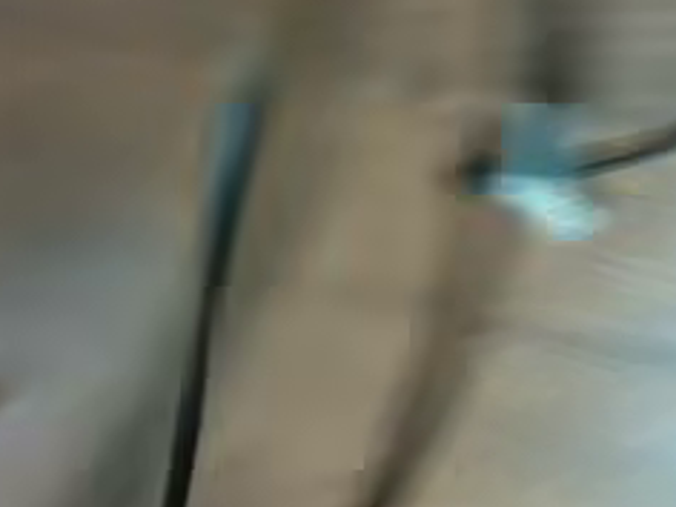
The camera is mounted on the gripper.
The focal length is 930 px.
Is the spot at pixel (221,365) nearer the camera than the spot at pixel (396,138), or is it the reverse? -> the spot at pixel (396,138)
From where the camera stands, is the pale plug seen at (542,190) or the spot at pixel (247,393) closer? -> the pale plug seen at (542,190)
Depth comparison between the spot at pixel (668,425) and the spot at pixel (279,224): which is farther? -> the spot at pixel (279,224)
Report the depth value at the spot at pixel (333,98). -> 307 mm
